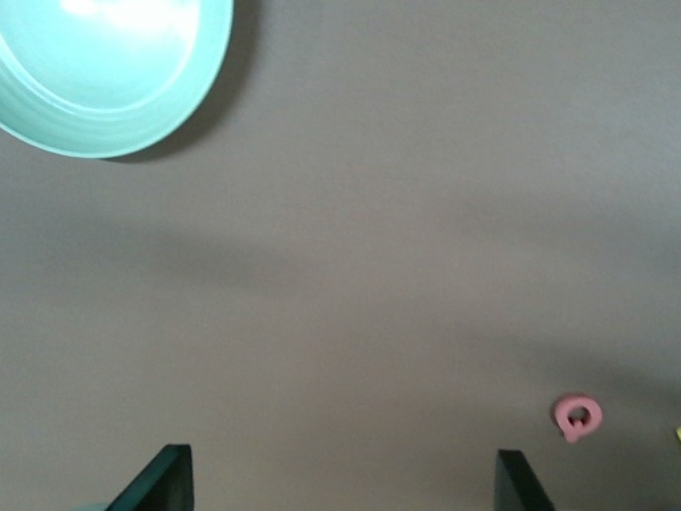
So is the spot at 114,509 further from the camera than 200 mm, would you say? Answer: no
The spot at 206,65 — depth? Give it in mm. Number only. Answer: 324
What's the z-distance of the spot at 531,8 from the camera? Give it in mm. Number only. Answer: 311
What is the distance between the camera and the spot at 453,213? Give it in mm. Number only. Answer: 348
